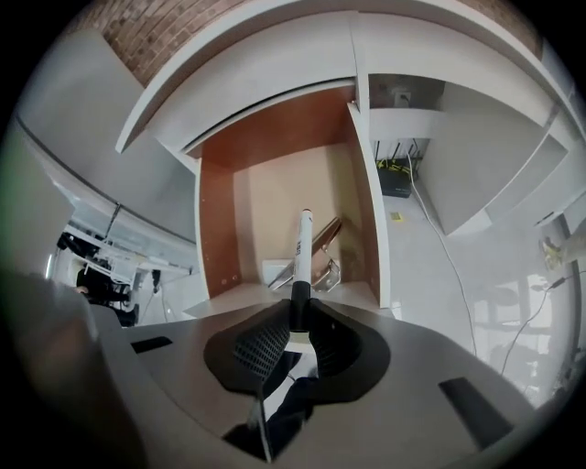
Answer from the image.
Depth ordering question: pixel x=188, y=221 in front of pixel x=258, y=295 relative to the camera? nope
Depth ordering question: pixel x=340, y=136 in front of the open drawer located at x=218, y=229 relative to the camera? yep
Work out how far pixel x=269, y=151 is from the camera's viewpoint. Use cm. 24.6
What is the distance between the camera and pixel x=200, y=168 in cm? 21.5
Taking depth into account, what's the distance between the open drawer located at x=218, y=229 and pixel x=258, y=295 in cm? 15.0
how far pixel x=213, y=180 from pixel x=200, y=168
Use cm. 3.8
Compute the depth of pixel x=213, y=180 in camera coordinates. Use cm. 24.6
